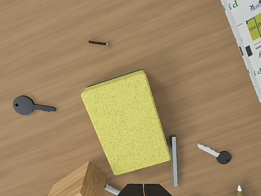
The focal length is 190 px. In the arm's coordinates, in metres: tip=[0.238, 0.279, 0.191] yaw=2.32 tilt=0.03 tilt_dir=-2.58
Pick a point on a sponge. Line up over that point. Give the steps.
Sponge: at (127, 122)
Going straight down, the gripper lands at: (135, 120)
Offset right in the picture ≈ -0.009 m
Offset up in the picture ≈ -0.002 m
Picture right, in the arm's axes = (cos(yaw), sin(yaw)) = (cos(2.32), sin(2.32)) = (-0.681, 0.732)
Picture up, in the arm's axes = (-sin(yaw), cos(yaw)) = (-0.732, -0.681)
Move = offset right × picture right + offset up × picture up = -0.009 × (-0.681, 0.732) + (-0.002) × (-0.732, -0.681) = (0.008, -0.005) m
Target = tip + move = (0.238, 0.279) + (0.008, -0.005) = (0.246, 0.274) m
Length of the move = √(0.008² + (-0.005)²) = 0.009 m
Already lined up (within 0.02 m)? 0.009 < 0.02, so yes
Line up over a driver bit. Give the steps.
Driver bit: at (174, 159)
Going straight down, the gripper lands at: (135, 120)
Offset right in the picture ≈ 0.053 m
Offset up in the picture ≈ -0.066 m
Picture right, in the arm's axes = (cos(yaw), sin(yaw)) = (cos(2.32), sin(2.32)) = (-0.681, 0.732)
Picture up, in the arm's axes = (-sin(yaw), cos(yaw)) = (-0.732, -0.681)
Move = offset right × picture right + offset up × picture up = 0.053 × (-0.681, 0.732) + (-0.066) × (-0.732, -0.681) = (0.012, 0.084) m
Target = tip + move = (0.238, 0.279) + (0.012, 0.084) = (0.250, 0.363) m
Length of the move = √(0.012² + 0.084²) = 0.085 m
Already lined up (within 0.02 m)? 0.085 ≥ 0.02, so no
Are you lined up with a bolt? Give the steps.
Bolt: at (99, 43)
Going straight down, the gripper lands at: (135, 120)
Offset right in the picture ≈ -0.042 m
Offset up in the picture ≈ 0.080 m
Picture right, in the arm's axes = (cos(yaw), sin(yaw)) = (cos(2.32), sin(2.32)) = (-0.681, 0.732)
Picture up, in the arm's axes = (-sin(yaw), cos(yaw)) = (-0.732, -0.681)
Move = offset right × picture right + offset up × picture up = -0.042 × (-0.681, 0.732) + 0.080 × (-0.732, -0.681) = (-0.030, -0.085) m
Target = tip + move = (0.238, 0.279) + (-0.030, -0.085) = (0.208, 0.194) m
Length of the move = √((-0.030)² + (-0.085)²) = 0.090 m
Lined up (within 0.02 m)? 0.090 ≥ 0.02, so no
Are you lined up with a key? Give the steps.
Key: at (29, 106)
Going straight down, the gripper lands at: (135, 120)
Offset right in the picture ≈ -0.126 m
Offset up in the picture ≈ 0.005 m
Picture right, in the arm's axes = (cos(yaw), sin(yaw)) = (cos(2.32), sin(2.32)) = (-0.681, 0.732)
Picture up, in the arm's axes = (-sin(yaw), cos(yaw)) = (-0.732, -0.681)
Move = offset right × picture right + offset up × picture up = -0.126 × (-0.681, 0.732) + 0.005 × (-0.732, -0.681) = (0.082, -0.096) m
Target = tip + move = (0.238, 0.279) + (0.082, -0.096) = (0.320, 0.183) m
Length of the move = √(0.082² + (-0.096)²) = 0.126 m
Lined up (within 0.02 m)? 0.126 ≥ 0.02, so no
